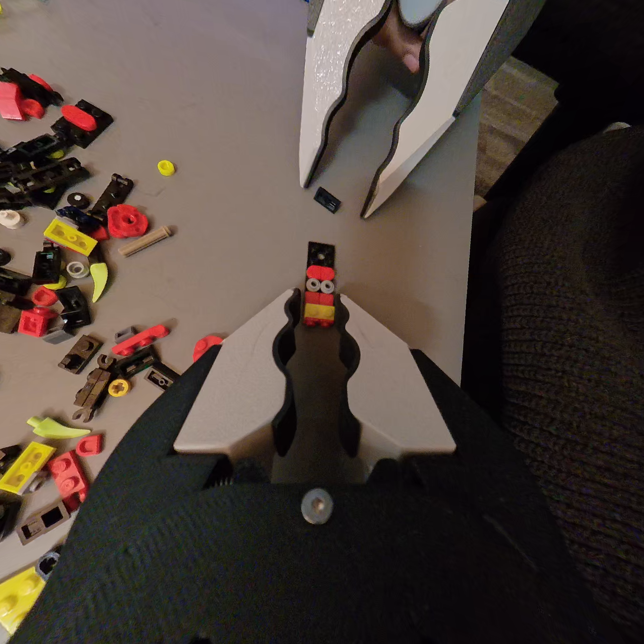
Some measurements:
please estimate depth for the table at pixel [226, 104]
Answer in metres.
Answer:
0.171 m
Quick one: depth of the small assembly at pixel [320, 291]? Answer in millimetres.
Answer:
154 mm
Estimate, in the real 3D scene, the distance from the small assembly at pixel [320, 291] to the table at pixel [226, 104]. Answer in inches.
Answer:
5.3 in
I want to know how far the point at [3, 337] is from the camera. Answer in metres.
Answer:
0.117 m
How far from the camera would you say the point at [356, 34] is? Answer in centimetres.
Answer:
12.3 cm
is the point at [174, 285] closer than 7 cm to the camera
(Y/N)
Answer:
N
